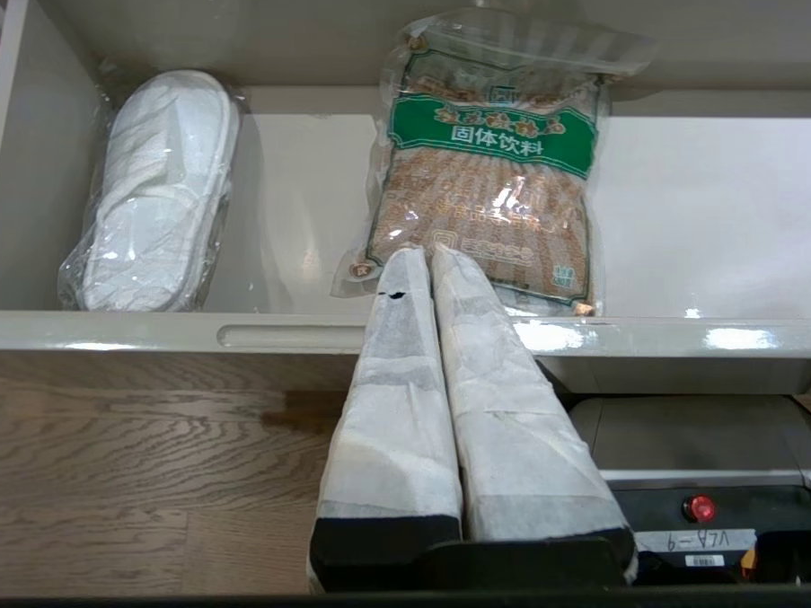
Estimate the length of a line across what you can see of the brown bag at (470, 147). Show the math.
Real size: about 19.1 cm
Opposite edges: (384, 128), (588, 175)
Apparent size = sqrt((588 - 384)^2 + (175 - 128)^2) = 209 px
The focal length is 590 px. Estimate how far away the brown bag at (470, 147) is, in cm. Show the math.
Depth = focal length * real size / apparent size = 590 * 19.1 / 209 = 53.9 cm
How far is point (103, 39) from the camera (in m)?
0.521
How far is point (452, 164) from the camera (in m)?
0.518
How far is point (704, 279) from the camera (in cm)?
54.5
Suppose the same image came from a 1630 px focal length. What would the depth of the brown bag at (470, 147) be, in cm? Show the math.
Depth = focal length * real size / apparent size = 1630 * 19.1 / 209 = 149.0 cm
